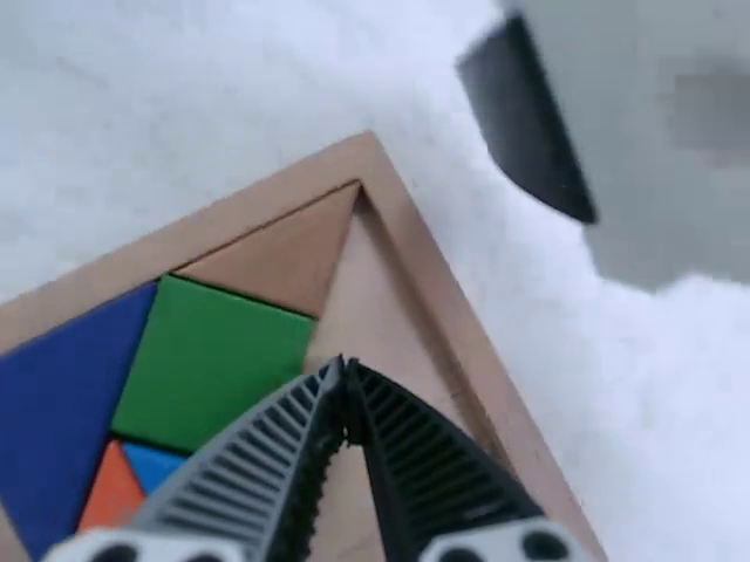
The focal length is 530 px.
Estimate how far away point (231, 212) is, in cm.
13.0
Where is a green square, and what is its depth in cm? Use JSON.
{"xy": [206, 357], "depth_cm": 12.2}
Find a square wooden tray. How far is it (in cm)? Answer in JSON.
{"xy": [433, 252], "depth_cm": 13.5}
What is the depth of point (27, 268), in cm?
13.1
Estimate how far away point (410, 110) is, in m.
0.15
